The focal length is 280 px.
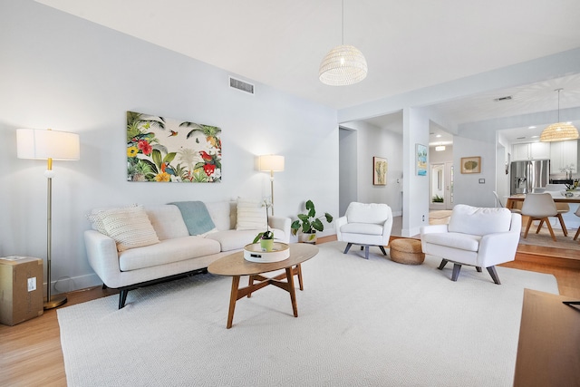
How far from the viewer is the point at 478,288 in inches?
112

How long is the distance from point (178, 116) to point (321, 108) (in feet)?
10.1

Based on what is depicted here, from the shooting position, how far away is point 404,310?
2.36 meters

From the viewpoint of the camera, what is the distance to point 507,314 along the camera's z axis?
2.26 meters

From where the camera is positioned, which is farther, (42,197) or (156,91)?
(156,91)

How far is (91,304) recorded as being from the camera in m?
2.52

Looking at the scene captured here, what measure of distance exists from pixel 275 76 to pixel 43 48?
276 centimetres

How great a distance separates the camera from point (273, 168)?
4.35 m

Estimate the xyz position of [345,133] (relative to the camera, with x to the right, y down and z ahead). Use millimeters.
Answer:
(1478, -1586, 7320)

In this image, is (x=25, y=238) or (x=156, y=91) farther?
(x=156, y=91)

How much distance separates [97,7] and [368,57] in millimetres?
3101

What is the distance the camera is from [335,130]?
611 cm

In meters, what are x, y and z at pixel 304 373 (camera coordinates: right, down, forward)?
(0.08, 1.02, 1.57)

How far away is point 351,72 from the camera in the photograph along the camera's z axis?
110 inches

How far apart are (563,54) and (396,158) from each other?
211 inches

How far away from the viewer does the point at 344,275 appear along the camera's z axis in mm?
3289

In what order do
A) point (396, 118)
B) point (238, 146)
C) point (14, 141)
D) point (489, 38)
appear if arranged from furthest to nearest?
point (396, 118)
point (238, 146)
point (489, 38)
point (14, 141)

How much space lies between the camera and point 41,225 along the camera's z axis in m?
2.71

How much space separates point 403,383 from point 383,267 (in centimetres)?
219

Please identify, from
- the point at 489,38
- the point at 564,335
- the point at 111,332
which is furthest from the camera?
the point at 489,38

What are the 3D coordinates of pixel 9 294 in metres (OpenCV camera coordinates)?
(-2.18, 0.78, 2.15)

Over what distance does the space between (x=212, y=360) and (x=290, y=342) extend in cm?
51
